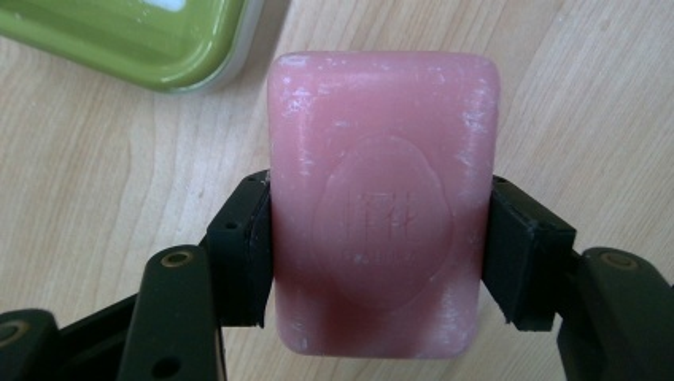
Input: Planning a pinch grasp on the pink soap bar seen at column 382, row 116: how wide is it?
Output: 48 millimeters
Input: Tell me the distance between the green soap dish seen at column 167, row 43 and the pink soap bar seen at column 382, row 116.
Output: 97 millimeters
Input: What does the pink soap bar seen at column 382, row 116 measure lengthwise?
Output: 69 millimeters
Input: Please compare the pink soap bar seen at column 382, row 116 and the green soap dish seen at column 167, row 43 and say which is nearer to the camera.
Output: the pink soap bar
